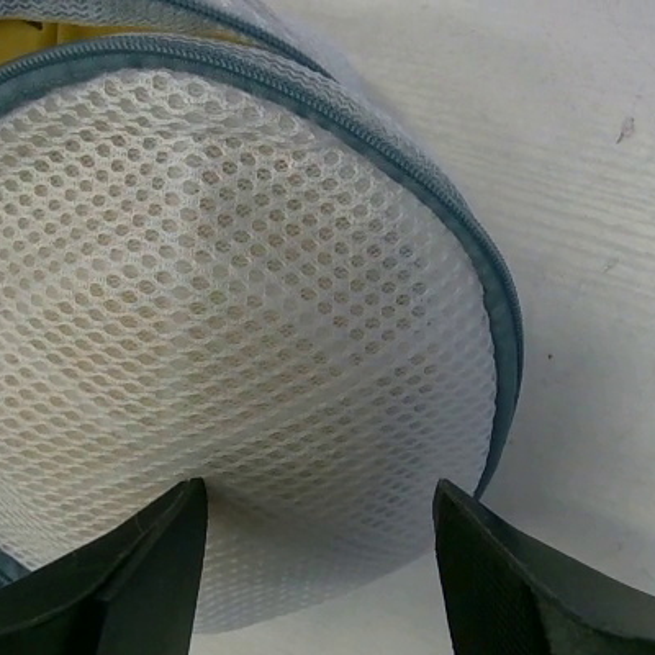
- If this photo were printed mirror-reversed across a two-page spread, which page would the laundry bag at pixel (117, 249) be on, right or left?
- Right.
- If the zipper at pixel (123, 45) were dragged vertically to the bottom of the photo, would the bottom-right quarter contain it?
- No.
